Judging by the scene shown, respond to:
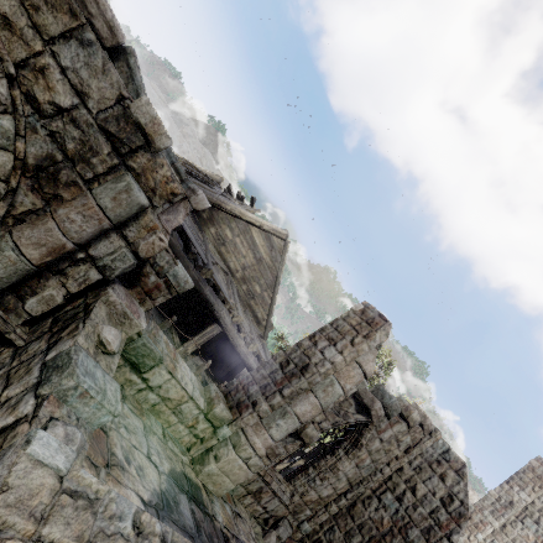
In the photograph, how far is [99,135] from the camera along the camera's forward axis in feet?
16.0

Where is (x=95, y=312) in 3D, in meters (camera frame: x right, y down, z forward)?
(-2.25, 0.57, 5.23)

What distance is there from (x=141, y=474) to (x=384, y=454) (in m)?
8.27

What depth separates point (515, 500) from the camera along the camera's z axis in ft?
56.7

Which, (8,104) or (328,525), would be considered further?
(328,525)

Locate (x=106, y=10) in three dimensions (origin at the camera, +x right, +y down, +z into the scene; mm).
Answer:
(-1643, -2597, 4486)

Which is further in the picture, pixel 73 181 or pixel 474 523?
pixel 474 523

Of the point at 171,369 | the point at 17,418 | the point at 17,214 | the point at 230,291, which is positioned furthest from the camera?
the point at 230,291

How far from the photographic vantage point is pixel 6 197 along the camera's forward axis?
4679mm

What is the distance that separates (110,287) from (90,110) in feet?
6.99

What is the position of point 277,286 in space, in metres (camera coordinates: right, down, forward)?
(0.34, 0.79, 18.04)

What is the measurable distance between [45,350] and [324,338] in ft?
20.4

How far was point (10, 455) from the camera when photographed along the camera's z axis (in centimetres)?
242

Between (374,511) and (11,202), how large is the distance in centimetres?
1161

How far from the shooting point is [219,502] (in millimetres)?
8271

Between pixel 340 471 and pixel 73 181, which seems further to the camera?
pixel 340 471

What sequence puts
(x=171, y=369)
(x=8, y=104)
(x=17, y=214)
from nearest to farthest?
(x=8, y=104) → (x=17, y=214) → (x=171, y=369)

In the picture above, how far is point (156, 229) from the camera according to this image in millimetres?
5465

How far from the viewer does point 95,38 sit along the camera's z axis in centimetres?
456

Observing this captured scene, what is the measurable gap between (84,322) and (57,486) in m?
2.77

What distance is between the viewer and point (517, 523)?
1674 cm

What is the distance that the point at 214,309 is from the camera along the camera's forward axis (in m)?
14.3

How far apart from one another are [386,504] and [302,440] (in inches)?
153
